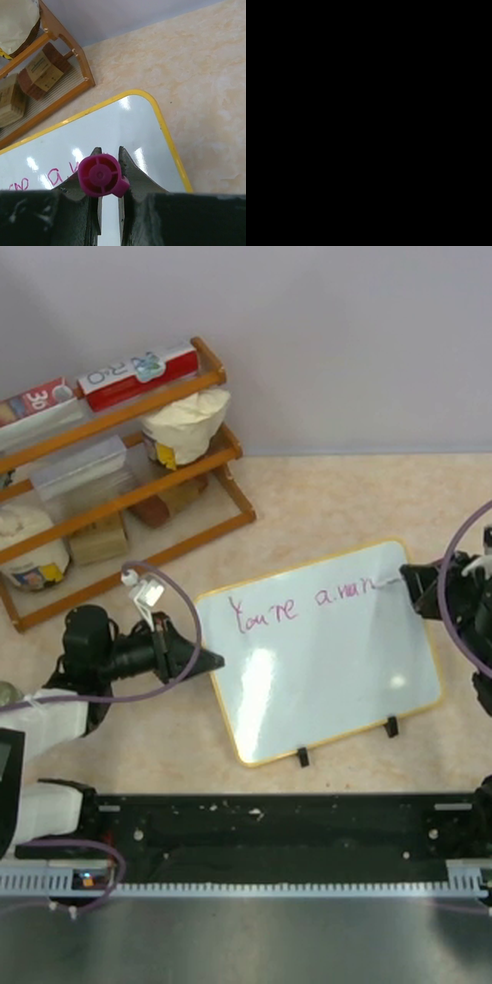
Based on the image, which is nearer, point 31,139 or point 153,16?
point 31,139

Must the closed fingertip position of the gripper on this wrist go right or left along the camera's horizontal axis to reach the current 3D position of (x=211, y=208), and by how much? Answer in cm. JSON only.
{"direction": "right", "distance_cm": 2.3}

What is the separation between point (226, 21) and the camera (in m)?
0.424

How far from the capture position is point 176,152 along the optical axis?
0.196 m

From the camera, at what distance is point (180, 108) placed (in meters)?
0.379

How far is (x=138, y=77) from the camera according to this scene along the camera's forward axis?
467mm

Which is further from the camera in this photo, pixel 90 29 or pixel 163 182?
pixel 90 29

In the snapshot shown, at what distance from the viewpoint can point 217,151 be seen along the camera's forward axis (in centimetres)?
31.5

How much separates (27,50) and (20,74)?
185mm

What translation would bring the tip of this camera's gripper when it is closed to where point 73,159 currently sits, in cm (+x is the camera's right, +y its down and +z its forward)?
(-5.1, 2.1, 8.6)

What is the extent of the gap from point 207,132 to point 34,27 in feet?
1.408

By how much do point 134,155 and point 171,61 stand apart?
0.304 metres

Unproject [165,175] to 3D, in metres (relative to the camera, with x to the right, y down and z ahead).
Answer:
(0.042, 0.051, 0.199)

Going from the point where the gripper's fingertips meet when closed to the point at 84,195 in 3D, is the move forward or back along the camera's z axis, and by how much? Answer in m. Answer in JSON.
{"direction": "back", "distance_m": 0.080}

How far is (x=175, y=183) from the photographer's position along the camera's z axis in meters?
0.197

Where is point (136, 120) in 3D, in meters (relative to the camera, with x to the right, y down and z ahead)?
(0.013, -0.003, 0.204)

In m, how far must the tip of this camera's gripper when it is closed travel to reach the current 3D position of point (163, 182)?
0.080

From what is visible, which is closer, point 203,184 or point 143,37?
point 203,184

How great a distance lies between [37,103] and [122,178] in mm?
587

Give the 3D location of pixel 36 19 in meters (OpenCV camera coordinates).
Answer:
(-0.195, -0.233, 0.445)

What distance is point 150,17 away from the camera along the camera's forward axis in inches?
21.25

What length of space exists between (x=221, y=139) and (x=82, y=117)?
0.737 ft

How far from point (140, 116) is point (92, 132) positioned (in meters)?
0.057

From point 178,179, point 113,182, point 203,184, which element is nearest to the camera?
point 113,182

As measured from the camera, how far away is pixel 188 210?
0.107 ft

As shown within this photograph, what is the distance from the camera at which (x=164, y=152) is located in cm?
19.7

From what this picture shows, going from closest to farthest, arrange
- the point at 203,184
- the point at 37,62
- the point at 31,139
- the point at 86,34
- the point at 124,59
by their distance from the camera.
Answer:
the point at 31,139 → the point at 203,184 → the point at 124,59 → the point at 37,62 → the point at 86,34
